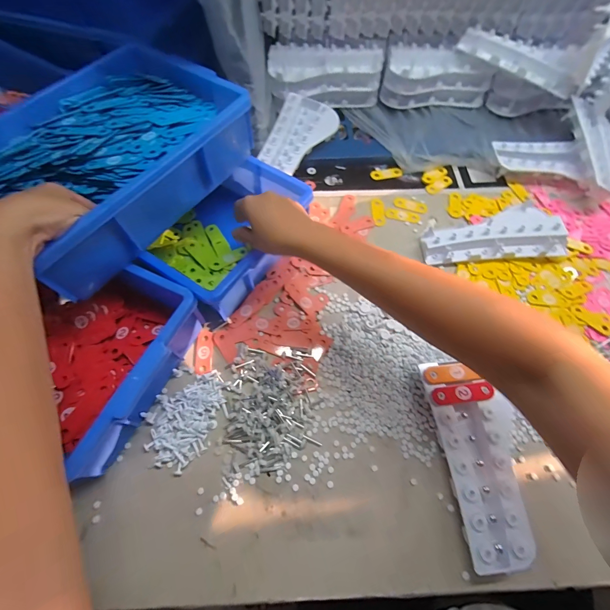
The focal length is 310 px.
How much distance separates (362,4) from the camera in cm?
59.2

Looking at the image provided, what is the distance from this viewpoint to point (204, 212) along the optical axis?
1.935ft

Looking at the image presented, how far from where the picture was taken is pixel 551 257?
1.760 ft

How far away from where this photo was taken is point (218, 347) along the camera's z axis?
0.47 meters

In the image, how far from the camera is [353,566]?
34.9 cm

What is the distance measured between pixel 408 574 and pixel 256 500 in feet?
0.61

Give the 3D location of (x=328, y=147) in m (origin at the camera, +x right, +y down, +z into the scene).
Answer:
(0.050, -0.330, 0.649)

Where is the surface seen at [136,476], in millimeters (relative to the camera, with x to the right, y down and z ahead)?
(-211, 215, 388)

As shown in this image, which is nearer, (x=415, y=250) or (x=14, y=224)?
(x=14, y=224)

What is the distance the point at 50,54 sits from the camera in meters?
0.57

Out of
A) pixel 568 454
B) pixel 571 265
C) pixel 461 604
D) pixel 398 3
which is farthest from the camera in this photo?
pixel 398 3

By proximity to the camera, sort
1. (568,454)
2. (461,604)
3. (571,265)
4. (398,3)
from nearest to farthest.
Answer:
(568,454) → (461,604) → (571,265) → (398,3)

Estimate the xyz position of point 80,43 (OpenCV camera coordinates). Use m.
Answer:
(-0.412, -0.478, 0.568)

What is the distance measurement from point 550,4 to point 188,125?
771 mm

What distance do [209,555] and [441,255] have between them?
535 millimetres

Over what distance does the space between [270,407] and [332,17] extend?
0.73 m

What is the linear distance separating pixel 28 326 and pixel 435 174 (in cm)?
68.8

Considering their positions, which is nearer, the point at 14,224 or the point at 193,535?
the point at 14,224

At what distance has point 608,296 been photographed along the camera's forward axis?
52.7 centimetres

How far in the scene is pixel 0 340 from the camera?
8.66 inches

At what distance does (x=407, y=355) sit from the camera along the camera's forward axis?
0.47 m

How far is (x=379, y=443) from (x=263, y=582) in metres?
0.20

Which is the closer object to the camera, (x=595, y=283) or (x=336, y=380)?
(x=336, y=380)
